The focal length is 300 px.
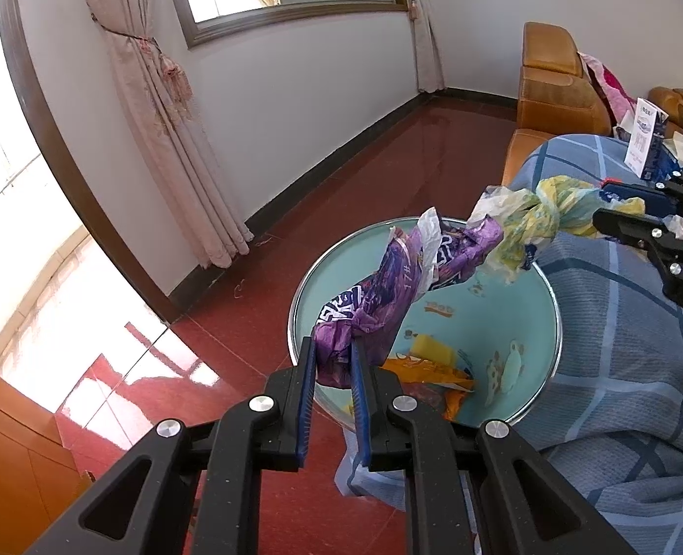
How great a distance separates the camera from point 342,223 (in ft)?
4.302

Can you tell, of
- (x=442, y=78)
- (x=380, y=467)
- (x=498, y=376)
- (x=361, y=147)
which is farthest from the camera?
(x=442, y=78)

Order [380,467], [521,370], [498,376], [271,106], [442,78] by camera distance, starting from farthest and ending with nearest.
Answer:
[442,78], [271,106], [498,376], [521,370], [380,467]

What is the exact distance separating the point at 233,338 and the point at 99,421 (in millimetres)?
685

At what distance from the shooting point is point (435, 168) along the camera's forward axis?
1532 mm

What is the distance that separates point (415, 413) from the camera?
7.2 cm

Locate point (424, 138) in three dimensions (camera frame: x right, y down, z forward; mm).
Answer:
(552, -908, 1795)

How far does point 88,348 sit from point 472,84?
3209mm

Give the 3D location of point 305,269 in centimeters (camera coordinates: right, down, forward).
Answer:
(-13.9, -3.1, 115.6)

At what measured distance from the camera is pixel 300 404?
8.0cm

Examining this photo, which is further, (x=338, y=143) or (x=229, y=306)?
(x=338, y=143)

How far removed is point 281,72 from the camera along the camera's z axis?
1.063m

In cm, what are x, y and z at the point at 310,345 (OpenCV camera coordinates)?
(-1.2, 2.6, 11.5)

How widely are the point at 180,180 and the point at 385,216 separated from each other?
33.60 inches

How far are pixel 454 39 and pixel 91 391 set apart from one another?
10.650 feet

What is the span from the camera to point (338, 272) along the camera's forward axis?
29.4 cm

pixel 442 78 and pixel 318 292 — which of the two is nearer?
pixel 318 292

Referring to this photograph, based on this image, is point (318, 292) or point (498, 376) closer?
point (318, 292)

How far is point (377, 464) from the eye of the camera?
0.063 m

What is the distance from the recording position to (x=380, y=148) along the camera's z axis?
1766 millimetres

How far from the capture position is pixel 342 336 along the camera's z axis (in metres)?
0.120

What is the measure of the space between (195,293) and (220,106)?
723mm

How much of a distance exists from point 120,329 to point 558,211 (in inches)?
58.40
